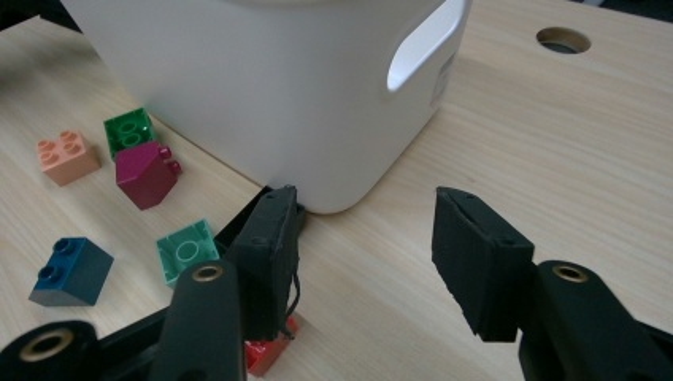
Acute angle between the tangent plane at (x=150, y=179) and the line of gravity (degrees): 1
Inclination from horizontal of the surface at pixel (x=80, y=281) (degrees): 90
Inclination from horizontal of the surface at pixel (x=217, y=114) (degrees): 87
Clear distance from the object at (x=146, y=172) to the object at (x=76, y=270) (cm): 3.7
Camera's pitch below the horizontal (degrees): 54
